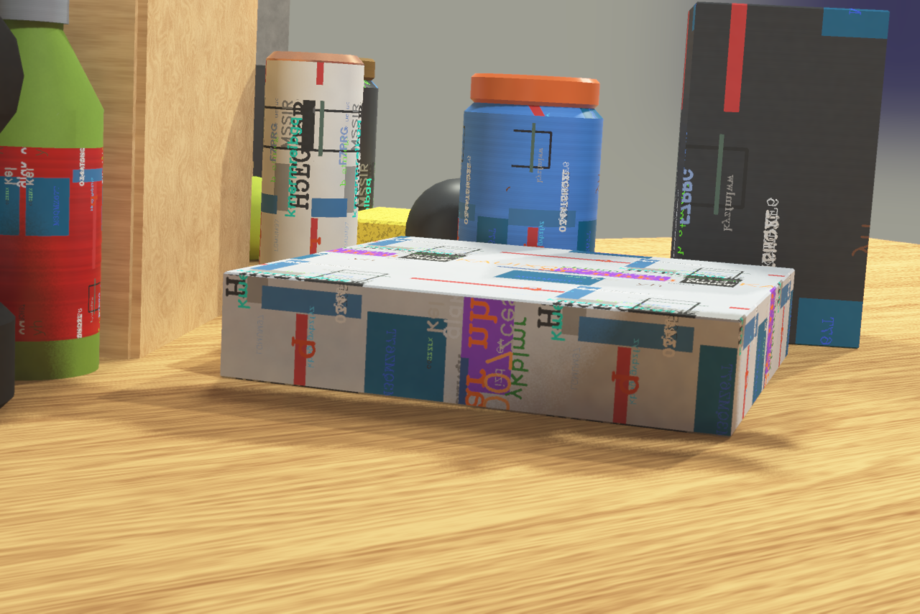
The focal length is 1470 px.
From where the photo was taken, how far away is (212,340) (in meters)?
0.667

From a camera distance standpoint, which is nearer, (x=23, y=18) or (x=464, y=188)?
(x=23, y=18)

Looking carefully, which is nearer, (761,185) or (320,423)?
(320,423)

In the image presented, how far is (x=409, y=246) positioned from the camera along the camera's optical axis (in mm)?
711

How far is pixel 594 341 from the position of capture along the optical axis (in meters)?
0.533

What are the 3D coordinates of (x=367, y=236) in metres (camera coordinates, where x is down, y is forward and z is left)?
(-0.045, 0.938, 0.059)

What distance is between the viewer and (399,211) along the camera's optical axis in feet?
3.333

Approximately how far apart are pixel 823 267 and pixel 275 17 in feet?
18.636

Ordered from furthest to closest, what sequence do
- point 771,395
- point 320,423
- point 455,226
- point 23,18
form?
point 455,226 → point 771,395 → point 23,18 → point 320,423

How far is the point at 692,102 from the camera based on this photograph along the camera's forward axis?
0.732 meters

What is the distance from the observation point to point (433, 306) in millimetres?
550

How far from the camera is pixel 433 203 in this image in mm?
867

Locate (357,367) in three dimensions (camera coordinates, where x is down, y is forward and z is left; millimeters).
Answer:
(23, 563, 39)

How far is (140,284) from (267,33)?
18.746 ft

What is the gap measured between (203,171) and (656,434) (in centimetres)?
27.8

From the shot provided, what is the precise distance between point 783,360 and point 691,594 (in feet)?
1.161

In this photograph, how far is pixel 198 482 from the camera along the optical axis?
42.7 centimetres
